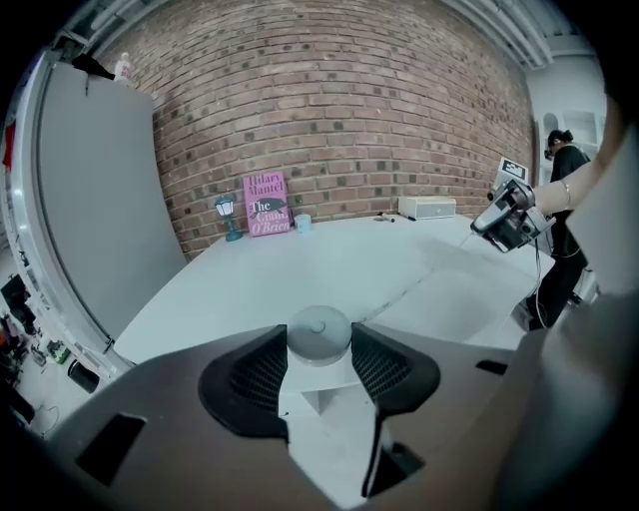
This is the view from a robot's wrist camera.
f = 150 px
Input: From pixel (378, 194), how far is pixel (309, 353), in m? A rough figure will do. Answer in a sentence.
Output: The actual distance between pixel (378, 194) and pixel (309, 353) is close to 0.72 meters.
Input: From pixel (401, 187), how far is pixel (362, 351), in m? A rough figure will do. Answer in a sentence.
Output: The actual distance between pixel (401, 187) and pixel (362, 351) is close to 0.78 meters.
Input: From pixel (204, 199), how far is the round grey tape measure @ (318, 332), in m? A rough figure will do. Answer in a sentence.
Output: The actual distance between pixel (204, 199) and the round grey tape measure @ (318, 332) is close to 0.74 meters.
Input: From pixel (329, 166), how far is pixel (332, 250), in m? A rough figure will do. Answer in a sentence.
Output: The actual distance between pixel (329, 166) and pixel (332, 250) is close to 0.39 meters.
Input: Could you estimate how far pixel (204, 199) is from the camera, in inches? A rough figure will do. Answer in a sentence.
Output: Measured from the camera, pixel (204, 199) is 22 inches away.
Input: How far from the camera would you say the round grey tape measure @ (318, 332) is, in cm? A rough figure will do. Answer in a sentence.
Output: Measured from the camera, the round grey tape measure @ (318, 332) is 10 centimeters away.
